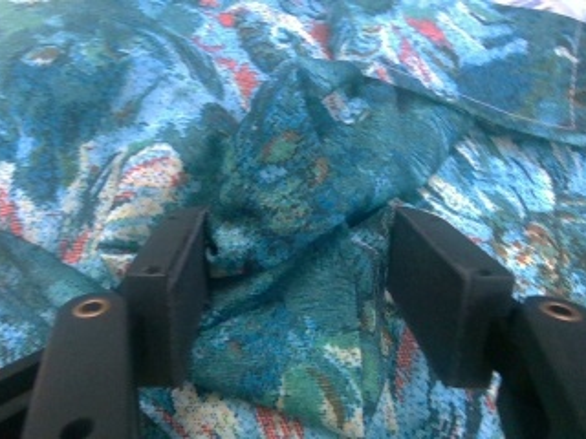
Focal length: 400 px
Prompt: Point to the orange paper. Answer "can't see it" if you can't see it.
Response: can't see it

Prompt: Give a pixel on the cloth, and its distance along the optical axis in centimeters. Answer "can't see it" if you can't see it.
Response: 288,138, 10 centimeters

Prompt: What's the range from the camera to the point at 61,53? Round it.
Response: 11 centimeters.

